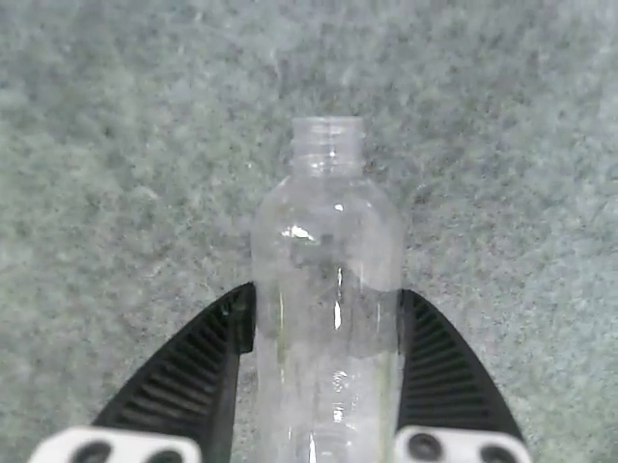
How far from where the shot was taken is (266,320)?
0.428ft

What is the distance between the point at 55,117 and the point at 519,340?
16.9 centimetres

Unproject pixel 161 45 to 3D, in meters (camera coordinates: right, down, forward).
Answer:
(-0.043, -0.051, 0.120)

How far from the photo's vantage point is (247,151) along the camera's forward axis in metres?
0.130

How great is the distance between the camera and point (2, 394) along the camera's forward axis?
141 millimetres

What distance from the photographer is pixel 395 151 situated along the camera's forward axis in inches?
5.34

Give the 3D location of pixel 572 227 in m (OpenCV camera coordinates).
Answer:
(0.088, -0.002, 0.152)

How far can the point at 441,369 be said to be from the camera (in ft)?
0.326

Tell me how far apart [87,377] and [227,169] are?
0.272ft

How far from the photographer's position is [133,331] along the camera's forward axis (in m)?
0.141

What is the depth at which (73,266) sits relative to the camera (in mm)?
132

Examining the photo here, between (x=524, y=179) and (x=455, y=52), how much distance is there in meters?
0.048

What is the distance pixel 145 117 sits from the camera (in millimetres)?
124

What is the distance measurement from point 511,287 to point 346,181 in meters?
0.076

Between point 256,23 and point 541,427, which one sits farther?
point 541,427
